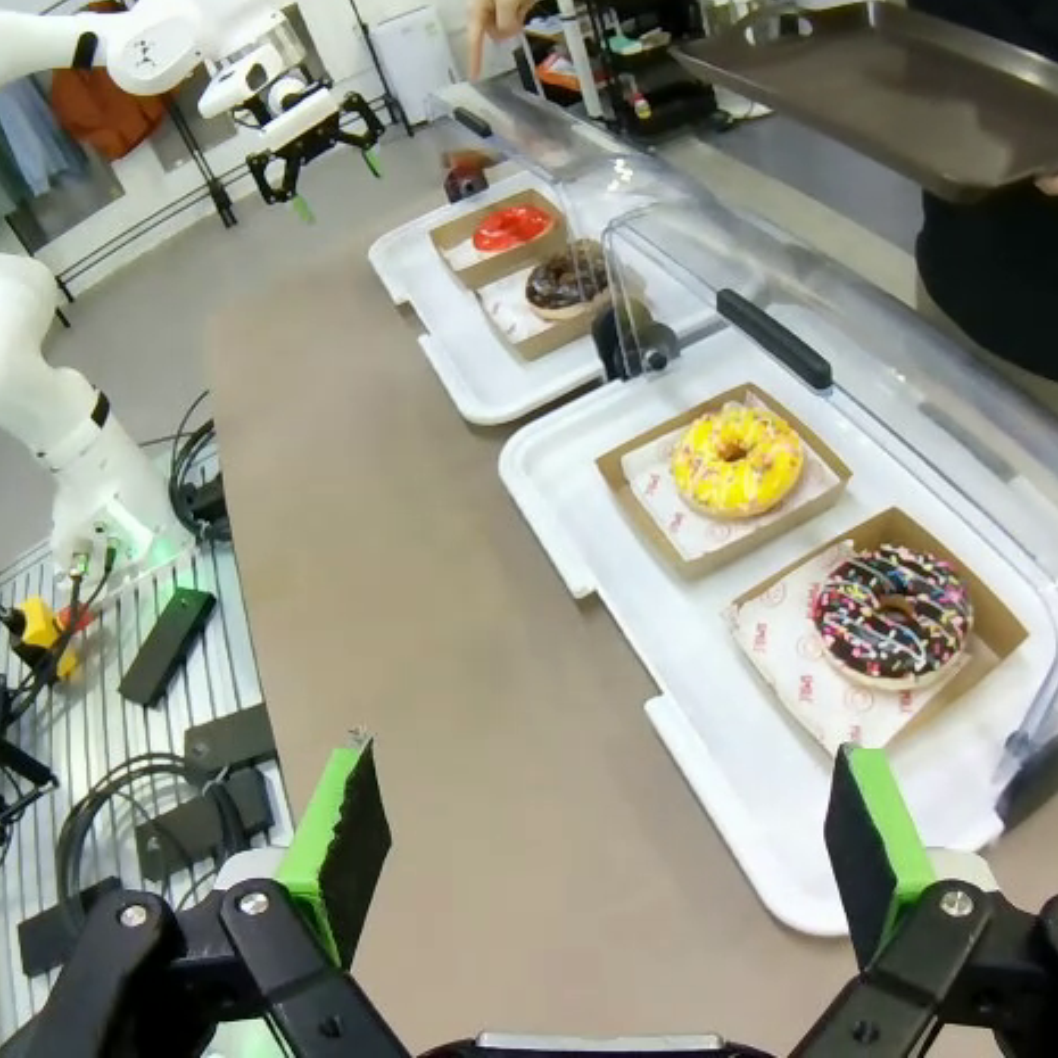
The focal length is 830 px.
**Along the viewing direction, how far away is the yellow donut @ x=736, y=460?**
57.6 centimetres

**What's the depth to the chocolate donut @ x=569, y=278?**
79.3 centimetres

**How wide is the box @ x=665, y=522 from the gripper's point of view?**
14.6 centimetres

**I'd like to know which is nearer the camera: the sprinkled donut @ x=893, y=608 or the box @ x=665, y=522.**
The sprinkled donut

